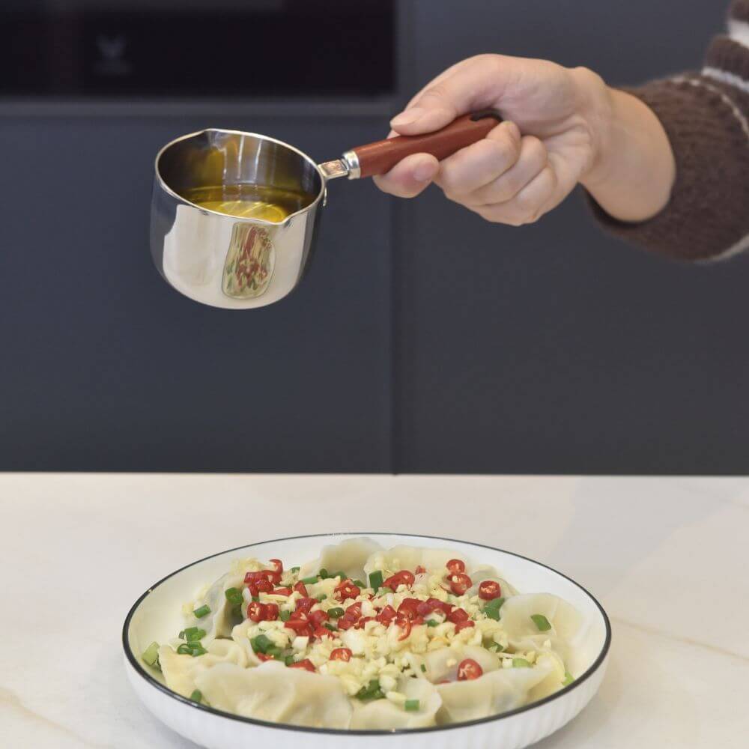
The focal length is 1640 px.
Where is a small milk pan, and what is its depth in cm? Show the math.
Position in the image: (252, 242)
Edge pixels: (153, 251), (495, 113)
Size in pixels = sqrt((495 - 153)^2 + (251 - 113)^2) = 369 px
True size: about 17.2 cm
Depth = focal length * true size / size in pixels = 1640 * 17.2 / 369 = 76.4 cm
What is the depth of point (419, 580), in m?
0.757
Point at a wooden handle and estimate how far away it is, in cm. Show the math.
Position in the image: (426, 142)
Edge pixels: (359, 163), (501, 120)
Size in pixels = sqrt((501 - 359)^2 + (163 - 120)^2) = 148 px
True size: about 7.5 cm
Depth = focal length * true size / size in pixels = 1640 * 7.5 / 148 = 83.1 cm
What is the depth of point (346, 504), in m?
0.946
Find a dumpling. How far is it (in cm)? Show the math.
Position in the image: (277, 695)
Edge pixels: (195, 680), (350, 707)
Size in pixels = sqrt((350 - 195)^2 + (707 - 680)^2) = 157 px
True size: about 6.3 cm
Depth = focal length * true size / size in pixels = 1640 * 6.3 / 157 = 65.8 cm
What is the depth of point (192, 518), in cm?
92.2
